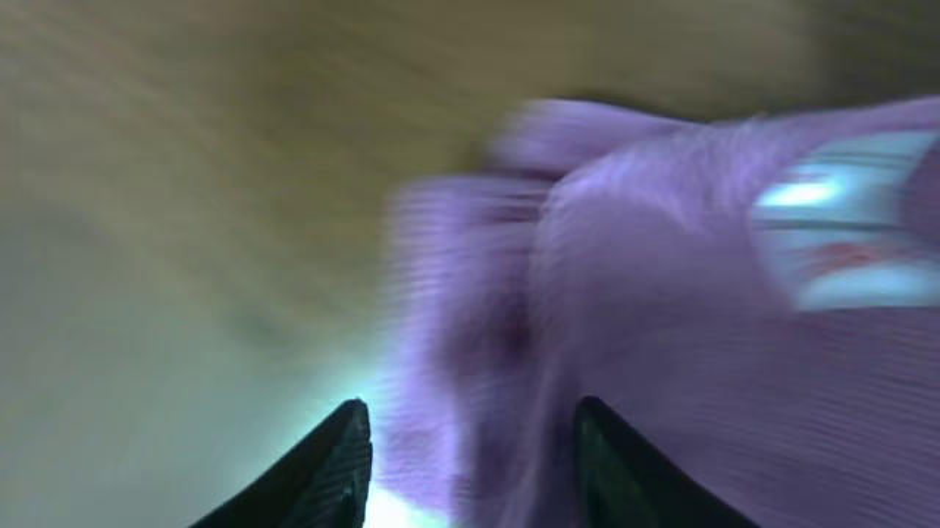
What lateral offset do the fingertips have to make up to be aligned with the purple cloth @ (582, 285)? Answer in cm. Format: JSON Use signs: + is right.
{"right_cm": 3.4}
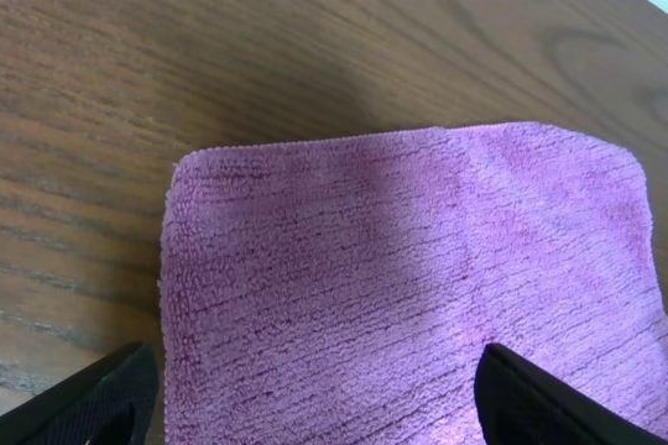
What lateral offset do the fingertips have to make up to be aligned with the purple cloth @ (372, 252)? Answer in cm. Format: JSON Count right as positive.
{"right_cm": 2.7}
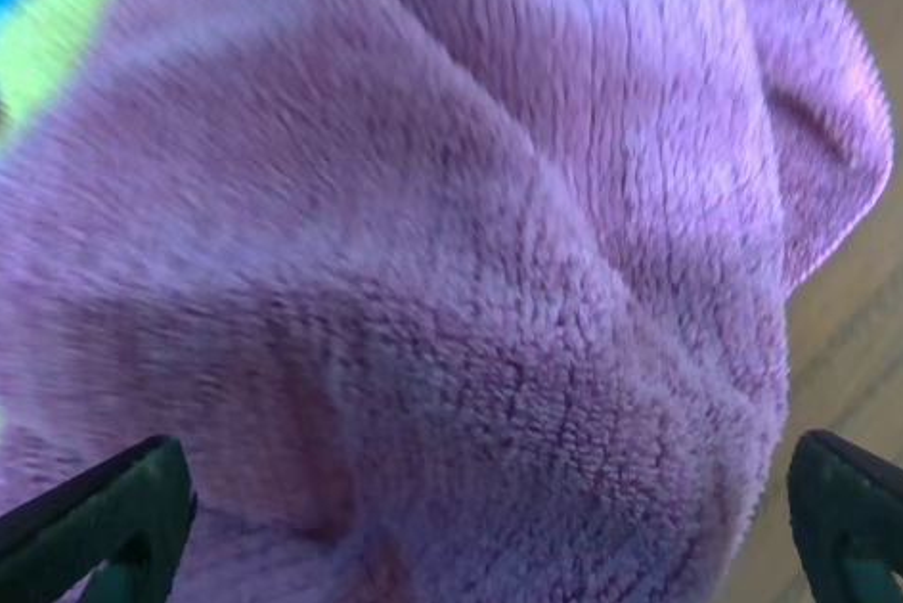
What lateral offset do the fingertips have to make up to be aligned with the purple cloth @ (419, 201)? Answer in cm. Format: JSON Positive means right.
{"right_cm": -1.1}
